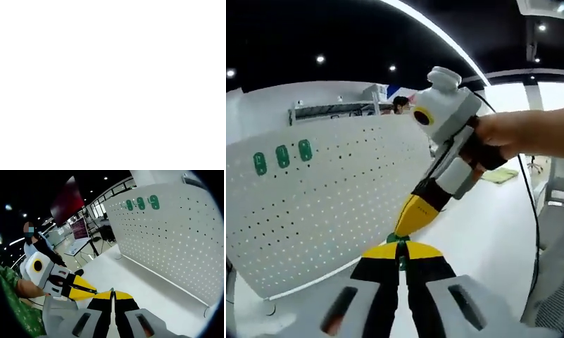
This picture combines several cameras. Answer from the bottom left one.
Find the real distance, not the image one, between the surface at column 136, row 281 and the surface at column 62, row 219. [centimeters] 88.3
Distance between the white table at column 140, row 275 and the big holed board at column 175, row 240 please
[centimeters] 24.8
Estimate the camera's range to the big holed board at column 175, row 240. [centimeters] 15.9
Of the surface at column 84, row 232 and the white table at column 140, row 275, which has the smaller depth? white table at column 140, row 275
What margin of depth does the surface at column 67, row 229 have over the surface at column 62, row 219 (centimeters)? 419.7
Is the surface at column 104, row 296 further away from the camera than the surface at column 136, row 281? Write 1 for yes and 0 for no. 0
Depth reading at the surface at column 92, row 316 (centimeters)? 4.5
